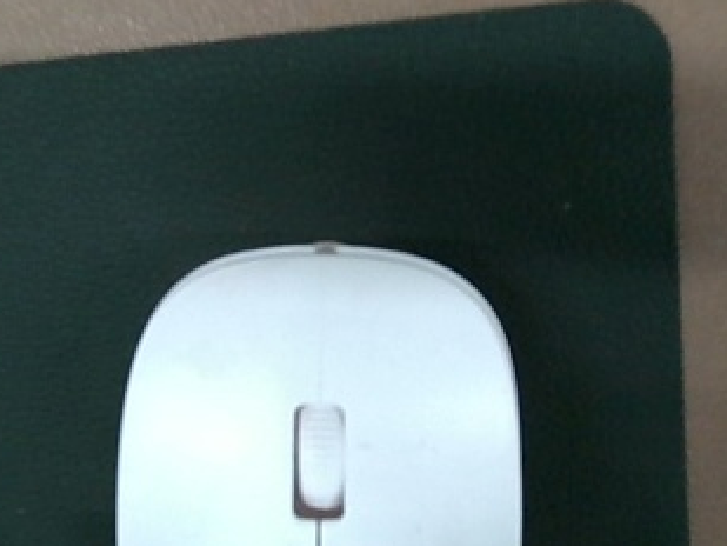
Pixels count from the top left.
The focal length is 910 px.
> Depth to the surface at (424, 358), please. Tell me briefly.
12.5 centimeters or so.
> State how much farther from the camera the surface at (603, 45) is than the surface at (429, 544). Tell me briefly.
About 2.4 centimeters.
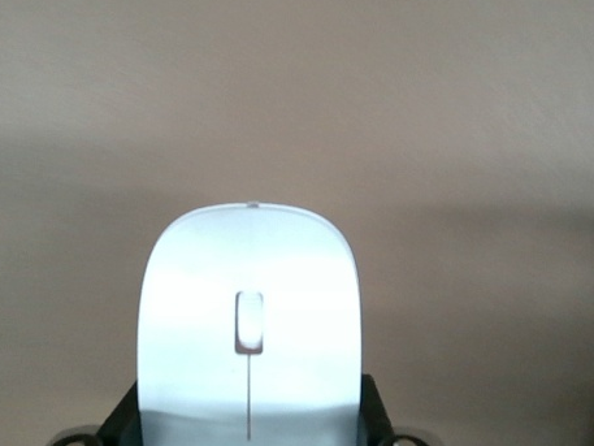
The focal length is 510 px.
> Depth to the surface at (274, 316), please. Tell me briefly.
12.5 centimeters or so.
